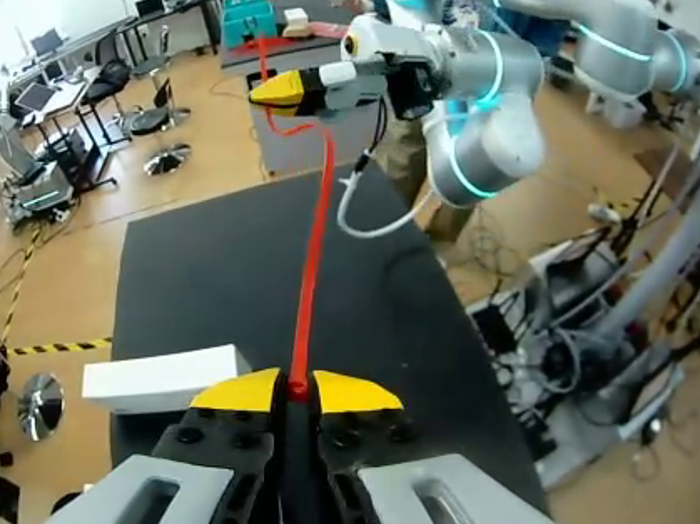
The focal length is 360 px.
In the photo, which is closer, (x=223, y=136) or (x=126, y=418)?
(x=126, y=418)

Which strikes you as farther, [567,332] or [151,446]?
[567,332]

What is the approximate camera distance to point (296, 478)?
471mm

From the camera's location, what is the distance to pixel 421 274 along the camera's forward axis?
69.1 centimetres

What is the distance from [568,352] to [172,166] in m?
2.578

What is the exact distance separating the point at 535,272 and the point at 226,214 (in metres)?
1.074

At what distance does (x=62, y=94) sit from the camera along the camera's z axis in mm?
1624

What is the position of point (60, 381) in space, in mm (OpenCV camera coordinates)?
(-1395, 661, 1257)

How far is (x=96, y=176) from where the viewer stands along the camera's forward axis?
7.214 ft

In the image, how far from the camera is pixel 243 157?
222.1cm

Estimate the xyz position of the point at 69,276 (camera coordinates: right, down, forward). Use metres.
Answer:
(-1.677, 0.140, 1.651)

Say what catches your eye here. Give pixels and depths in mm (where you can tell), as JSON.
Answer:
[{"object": "black table", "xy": [246, 267], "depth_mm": 715}, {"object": "thin red tape", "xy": [311, 246]}]

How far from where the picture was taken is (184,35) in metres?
3.653

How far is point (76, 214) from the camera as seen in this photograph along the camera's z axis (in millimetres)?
1983

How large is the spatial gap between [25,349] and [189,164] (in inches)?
66.26

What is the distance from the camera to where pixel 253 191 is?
0.863m

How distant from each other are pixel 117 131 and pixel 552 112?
3.876 m

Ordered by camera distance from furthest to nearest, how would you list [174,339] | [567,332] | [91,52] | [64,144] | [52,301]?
[91,52]
[64,144]
[52,301]
[567,332]
[174,339]
